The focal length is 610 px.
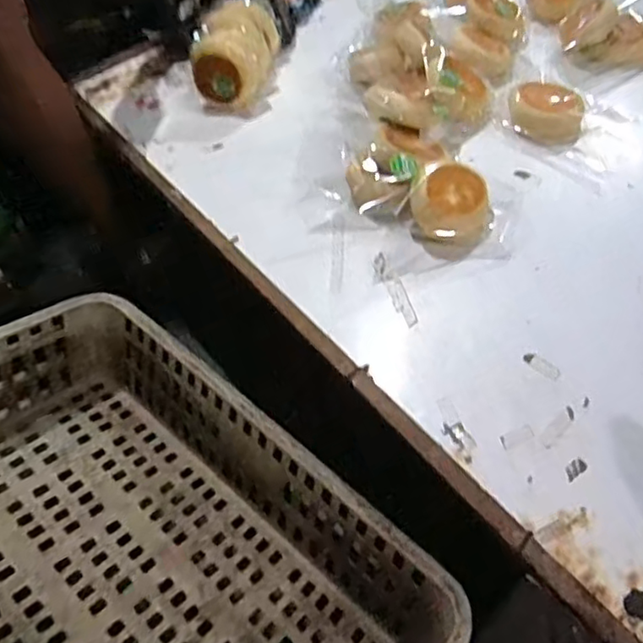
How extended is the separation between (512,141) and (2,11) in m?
0.626

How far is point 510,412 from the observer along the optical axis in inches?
22.24

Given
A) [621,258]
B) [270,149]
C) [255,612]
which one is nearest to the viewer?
[621,258]

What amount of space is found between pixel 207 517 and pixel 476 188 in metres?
0.496

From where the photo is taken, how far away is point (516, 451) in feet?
1.791

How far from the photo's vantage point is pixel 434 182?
645 millimetres

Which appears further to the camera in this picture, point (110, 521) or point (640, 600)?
point (110, 521)

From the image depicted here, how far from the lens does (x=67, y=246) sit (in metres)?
1.160

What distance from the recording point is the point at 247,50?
859 millimetres

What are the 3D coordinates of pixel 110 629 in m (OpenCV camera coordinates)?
(-0.191, 0.288, 0.728)

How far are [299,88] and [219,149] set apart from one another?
154 mm

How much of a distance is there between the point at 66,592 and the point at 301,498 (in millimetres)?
242

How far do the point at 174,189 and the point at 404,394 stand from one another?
416mm

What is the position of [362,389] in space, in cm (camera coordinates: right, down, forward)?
(4.5, 5.8, 59.8)

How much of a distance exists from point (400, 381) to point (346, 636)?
0.965 feet

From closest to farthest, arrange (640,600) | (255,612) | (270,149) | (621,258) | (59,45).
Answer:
(640,600)
(621,258)
(255,612)
(270,149)
(59,45)

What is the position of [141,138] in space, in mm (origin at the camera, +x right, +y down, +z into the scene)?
(-245, -267, 904)

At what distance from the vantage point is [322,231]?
72.5cm

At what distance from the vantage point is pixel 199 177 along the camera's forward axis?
0.821 meters

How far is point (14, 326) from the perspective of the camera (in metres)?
0.828

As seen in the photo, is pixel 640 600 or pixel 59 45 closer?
pixel 640 600

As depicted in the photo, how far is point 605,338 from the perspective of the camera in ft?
1.887

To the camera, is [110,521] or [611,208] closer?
[611,208]
